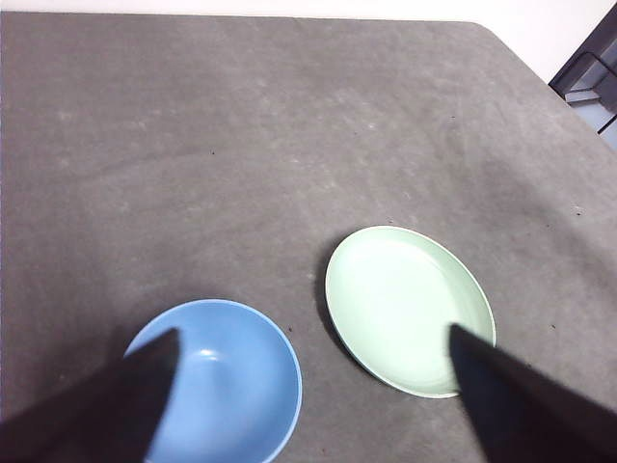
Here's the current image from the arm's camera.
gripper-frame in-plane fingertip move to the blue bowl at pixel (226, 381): left by 0.078 metres, down by 0.182 metres
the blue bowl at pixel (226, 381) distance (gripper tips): 0.285 metres
